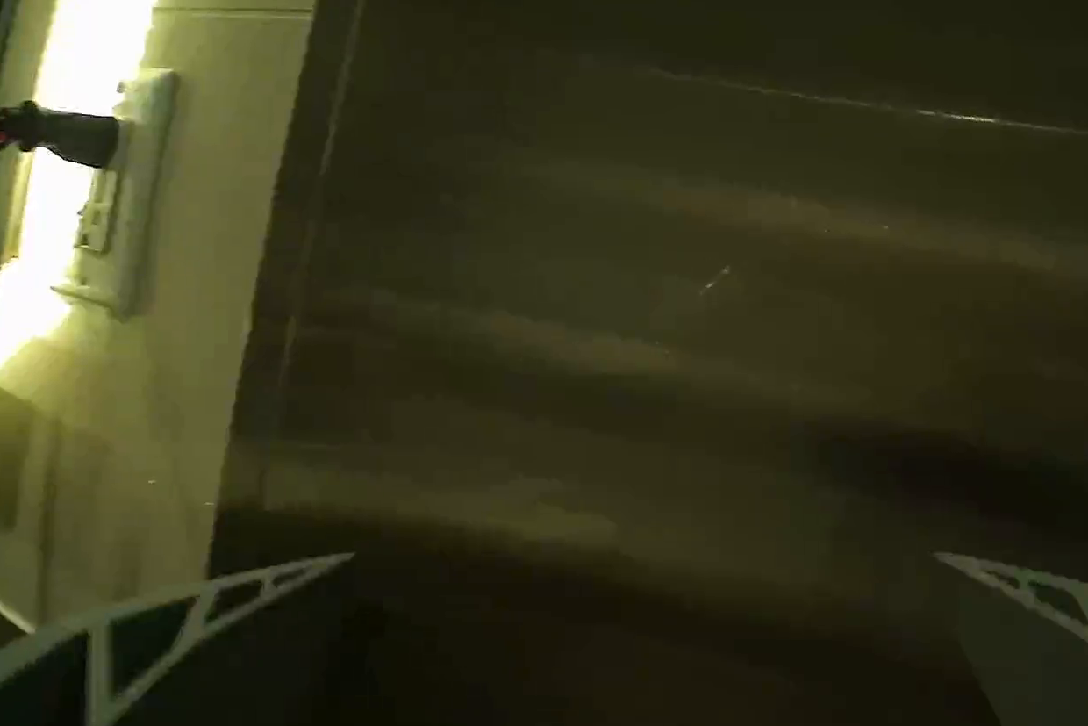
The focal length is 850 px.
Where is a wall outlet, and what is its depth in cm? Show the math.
Pixel: (105, 274)
Opposite edges: (95, 302), (170, 71)
Span in pixels = sqrt((170 - 95)**2 + (302 - 71)**2) = 243 px
Real span ~ 11.7 cm
Distance from the camera = focal length * real span / span in pixels = 850 * 11.7 / 243 = 40.9 cm
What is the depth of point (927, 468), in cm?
25.2
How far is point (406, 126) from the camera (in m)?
0.33
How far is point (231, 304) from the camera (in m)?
0.37
